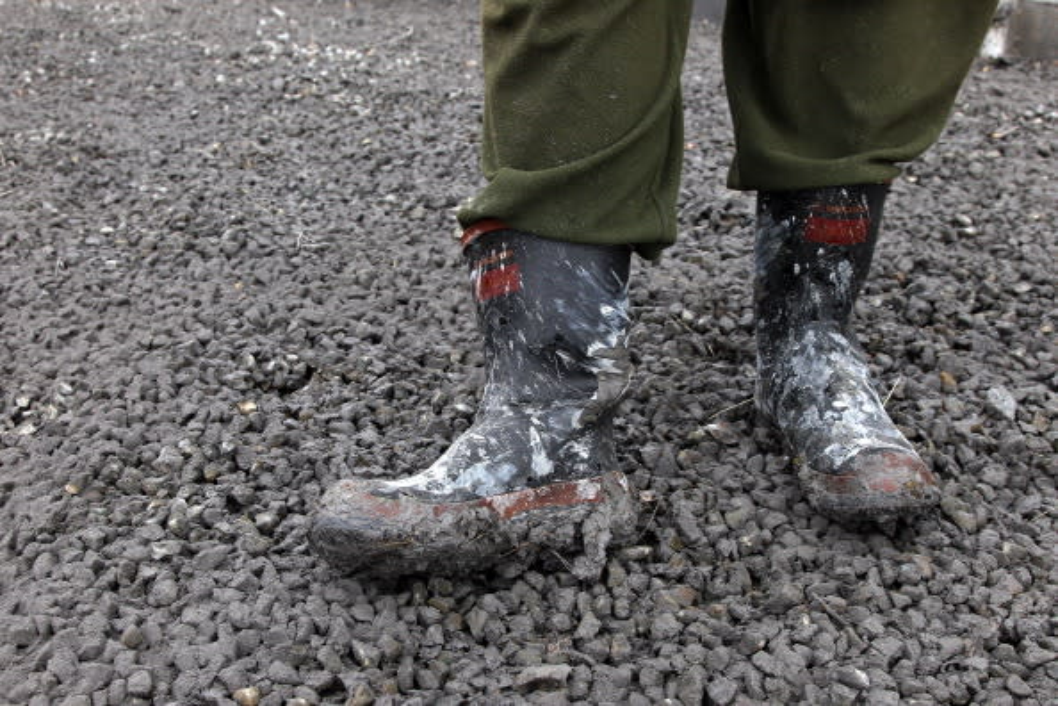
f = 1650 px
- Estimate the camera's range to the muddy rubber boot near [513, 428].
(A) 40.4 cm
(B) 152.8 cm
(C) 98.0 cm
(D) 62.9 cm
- B
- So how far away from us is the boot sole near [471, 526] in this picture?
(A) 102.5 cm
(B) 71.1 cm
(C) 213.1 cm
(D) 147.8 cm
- D
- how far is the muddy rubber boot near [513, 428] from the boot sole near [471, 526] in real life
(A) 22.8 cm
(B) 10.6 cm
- B
